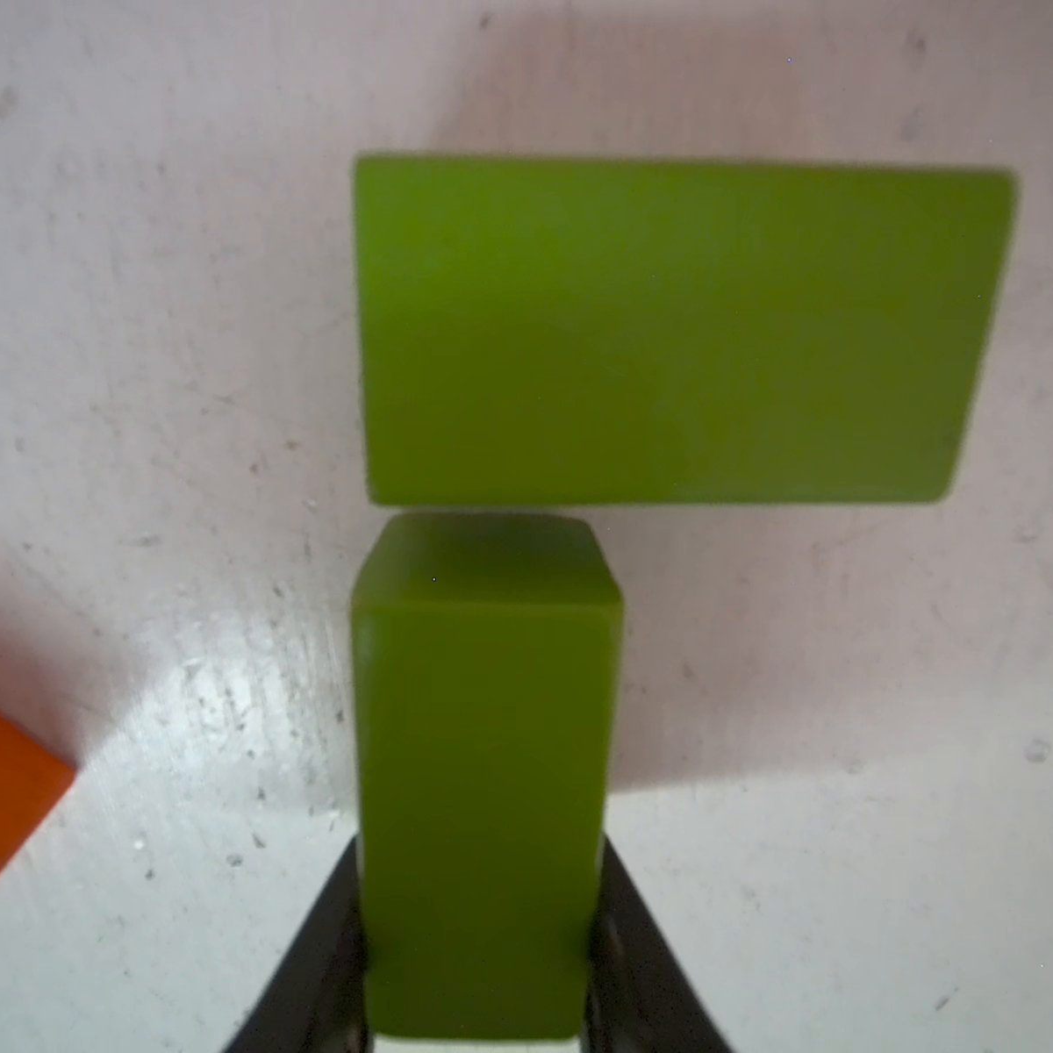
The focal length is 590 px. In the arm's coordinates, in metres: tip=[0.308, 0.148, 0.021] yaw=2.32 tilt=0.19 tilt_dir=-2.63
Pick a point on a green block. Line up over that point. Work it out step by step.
Green block: at (482, 775)
Spot straight below the gripper: (491, 862)
Offset right in the image ≈ -0.002 m
Offset up in the image ≈ 0.030 m
Image right, in the arm's axes = (cos(yaw), sin(yaw)) = (cos(2.32), sin(2.32)) = (-0.681, 0.732)
Image up, in the arm's axes = (-sin(yaw), cos(yaw)) = (-0.732, -0.681)
Move = offset right × image right + offset up × image up = -0.002 × (-0.681, 0.732) + 0.030 × (-0.732, -0.681) = (-0.021, -0.022) m
Target = tip + move = (0.308, 0.148) + (-0.021, -0.022) = (0.287, 0.126) m
Length of the move = √((-0.021)² + (-0.022)²) = 0.030 m
Lined up to begin with (within 0.02 m)? 0.030 ≥ 0.02, so no
